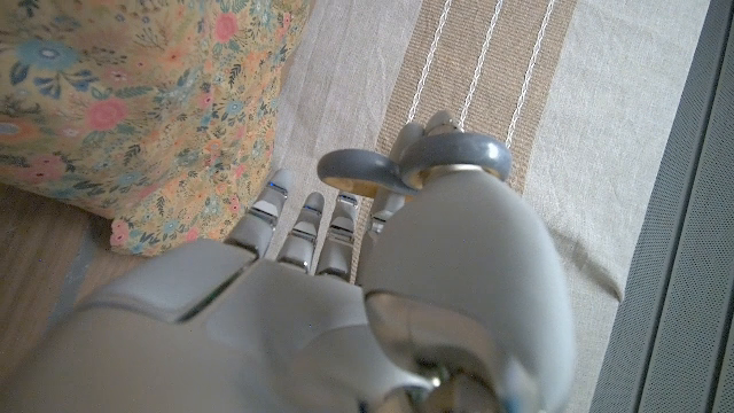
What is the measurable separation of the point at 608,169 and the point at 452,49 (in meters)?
0.413

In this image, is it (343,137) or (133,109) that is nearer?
(133,109)

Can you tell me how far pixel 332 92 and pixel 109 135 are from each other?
1.449 feet

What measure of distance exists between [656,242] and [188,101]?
1.651 meters

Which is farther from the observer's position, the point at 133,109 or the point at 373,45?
the point at 373,45

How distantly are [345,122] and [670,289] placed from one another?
1.413m

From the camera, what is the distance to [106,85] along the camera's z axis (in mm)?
144

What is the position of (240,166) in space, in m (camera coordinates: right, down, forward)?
(-0.213, -0.071, 0.411)

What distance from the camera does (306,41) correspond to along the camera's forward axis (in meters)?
0.563

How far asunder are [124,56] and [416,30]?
57.1 centimetres

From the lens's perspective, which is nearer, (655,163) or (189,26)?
(189,26)

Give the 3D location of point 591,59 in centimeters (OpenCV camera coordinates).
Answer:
(48.0, -31.5, 55.9)

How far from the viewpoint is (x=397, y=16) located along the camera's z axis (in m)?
0.565

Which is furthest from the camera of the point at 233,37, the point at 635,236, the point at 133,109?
the point at 635,236

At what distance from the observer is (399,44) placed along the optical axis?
1.840 ft

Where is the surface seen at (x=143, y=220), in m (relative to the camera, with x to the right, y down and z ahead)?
(-0.252, 0.006, 0.281)

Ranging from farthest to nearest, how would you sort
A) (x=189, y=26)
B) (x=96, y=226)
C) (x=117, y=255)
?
(x=117, y=255) > (x=96, y=226) > (x=189, y=26)

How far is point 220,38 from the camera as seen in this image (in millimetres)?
210

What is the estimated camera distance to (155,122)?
190mm

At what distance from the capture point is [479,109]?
0.553m

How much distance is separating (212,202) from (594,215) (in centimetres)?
72.7

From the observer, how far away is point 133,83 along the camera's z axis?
15.1 cm

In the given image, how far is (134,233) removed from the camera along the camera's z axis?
0.916 feet
